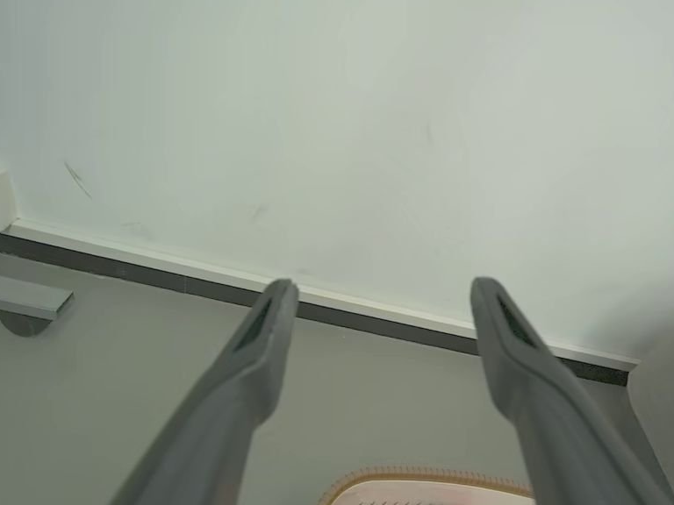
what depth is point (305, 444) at 58.9 centimetres
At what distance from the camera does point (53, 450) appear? 52.4 centimetres
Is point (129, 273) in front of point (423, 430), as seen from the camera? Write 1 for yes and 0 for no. 0
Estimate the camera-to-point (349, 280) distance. 71.7 centimetres
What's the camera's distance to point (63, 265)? 74.1 centimetres
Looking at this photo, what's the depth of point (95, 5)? 51.8 centimetres
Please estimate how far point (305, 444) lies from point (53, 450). 30.3 centimetres
